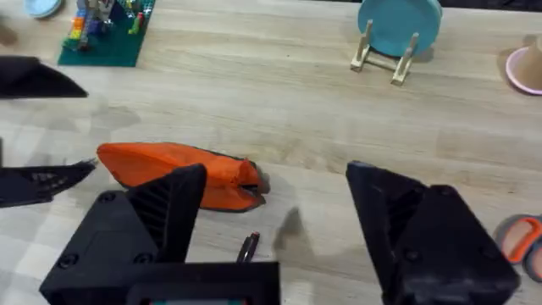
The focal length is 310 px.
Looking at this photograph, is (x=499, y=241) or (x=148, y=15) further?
(x=148, y=15)

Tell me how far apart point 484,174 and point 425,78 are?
0.539ft

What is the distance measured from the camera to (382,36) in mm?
473

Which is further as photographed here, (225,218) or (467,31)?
(467,31)

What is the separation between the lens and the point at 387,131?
460 millimetres

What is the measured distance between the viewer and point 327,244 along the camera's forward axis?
0.418 metres

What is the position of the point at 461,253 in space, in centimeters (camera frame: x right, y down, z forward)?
(6.5, 3.7, 10.8)

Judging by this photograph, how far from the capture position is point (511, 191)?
0.410 metres

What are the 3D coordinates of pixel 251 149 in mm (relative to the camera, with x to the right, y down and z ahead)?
(-37, 2, 479)

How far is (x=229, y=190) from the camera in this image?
393 mm

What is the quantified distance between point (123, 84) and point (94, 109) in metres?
0.066

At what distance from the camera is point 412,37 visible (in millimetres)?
433

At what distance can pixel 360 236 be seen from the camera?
0.416 m

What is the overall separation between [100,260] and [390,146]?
0.415 meters

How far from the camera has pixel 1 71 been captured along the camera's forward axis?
13.49 inches

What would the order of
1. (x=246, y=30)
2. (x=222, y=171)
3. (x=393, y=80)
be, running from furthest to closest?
(x=246, y=30), (x=393, y=80), (x=222, y=171)

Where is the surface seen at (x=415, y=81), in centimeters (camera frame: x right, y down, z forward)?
(21.9, -10.3, 48.1)

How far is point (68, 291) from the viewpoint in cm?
10.1

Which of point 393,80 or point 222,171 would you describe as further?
point 393,80

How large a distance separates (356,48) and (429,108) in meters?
0.151

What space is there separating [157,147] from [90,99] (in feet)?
0.785

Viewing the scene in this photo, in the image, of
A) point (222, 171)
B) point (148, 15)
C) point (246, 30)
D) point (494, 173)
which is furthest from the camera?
point (148, 15)

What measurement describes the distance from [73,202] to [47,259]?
8.7 cm
